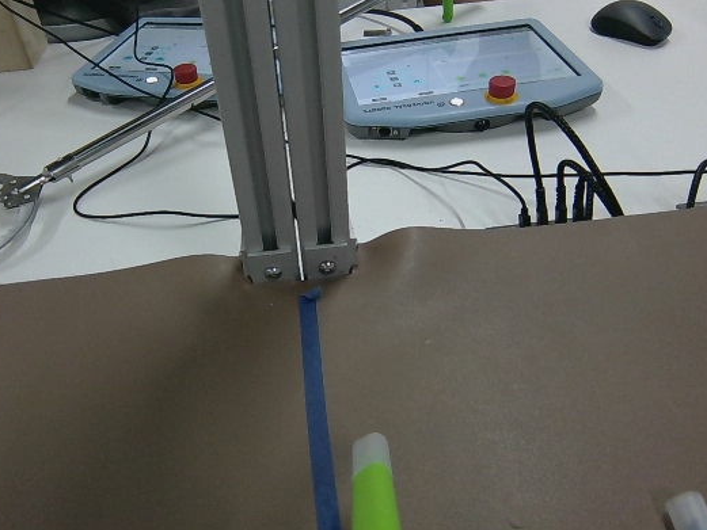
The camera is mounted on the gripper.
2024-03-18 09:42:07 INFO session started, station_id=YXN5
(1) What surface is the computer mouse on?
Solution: A white tabletop
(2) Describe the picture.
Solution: A white table holds two blue-grey control panels with red buttons, black cables and a mouse, behind metal posts and a brown covering with a strip of blue tape and a green-and-white marker-like object.
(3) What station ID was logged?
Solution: The logged station ID is YXN5.
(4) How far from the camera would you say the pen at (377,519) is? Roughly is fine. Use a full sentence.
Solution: Seen from the camera, the pen at (377,519) lies at a depth of 7 inches.
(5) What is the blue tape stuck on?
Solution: The blue tape is on the brown covering.
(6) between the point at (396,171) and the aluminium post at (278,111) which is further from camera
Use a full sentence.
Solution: Given the point at (396,171) and the aluminium post at (278,111), the farther one from the lens is the point at (396,171).
